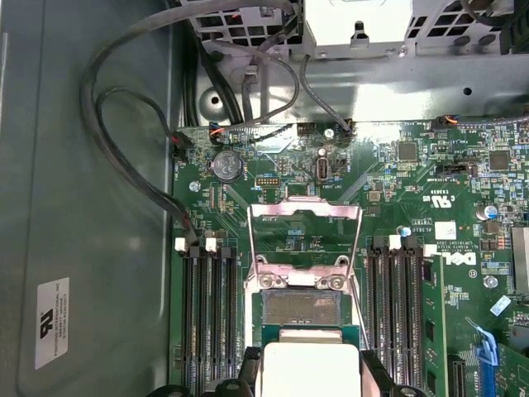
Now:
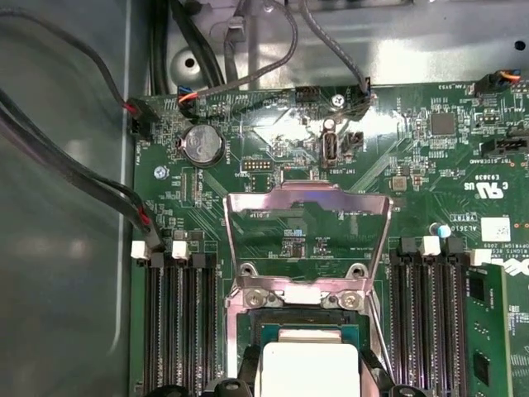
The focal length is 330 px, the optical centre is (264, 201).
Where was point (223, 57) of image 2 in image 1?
[241, 96]
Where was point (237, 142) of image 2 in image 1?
[252, 164]
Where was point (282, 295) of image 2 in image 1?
[286, 279]
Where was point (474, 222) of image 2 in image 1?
[429, 225]
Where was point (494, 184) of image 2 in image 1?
[445, 197]
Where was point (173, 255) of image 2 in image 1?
[207, 249]
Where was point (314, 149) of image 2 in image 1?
[311, 169]
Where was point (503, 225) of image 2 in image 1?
[451, 227]
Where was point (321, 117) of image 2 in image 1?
[316, 146]
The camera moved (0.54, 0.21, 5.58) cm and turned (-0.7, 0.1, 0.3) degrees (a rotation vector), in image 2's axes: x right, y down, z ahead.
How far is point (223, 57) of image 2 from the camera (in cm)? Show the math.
Same point in image 1: (241, 96)
Lens distortion: small
Without the rotation = (241, 96) rotated by (0.7, -0.1, -0.3) degrees = (240, 92)
Disparity in y = 92 - 57 = 35 px
Pixels from centre = 92 - 201 = -109 px
Depth = (focal length * move down - pixels from centre * move ahead) / disparity = (330 * 0.21 - (-109) * 5.58) / 35 = (69.3 - (-608.22)) / 35 = 677.52 / 35 = 19.4 cm
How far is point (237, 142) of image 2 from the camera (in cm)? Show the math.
Same point in image 1: (252, 164)
Lens distortion: small
Without the rotation = (252, 164) rotated by (0.7, -0.1, -0.3) degrees = (251, 160)
Disparity in y = 160 - 142 = 18 px
Pixels from centre = 160 - 201 = -41 px
Depth = (focal length * move down - pixels from centre * move ahead) / disparity = (330 * 0.21 - (-41) * 5.58) / 18 = (69.3 - (-228.78)) / 18 = 298.08 / 18 = 16.6 cm
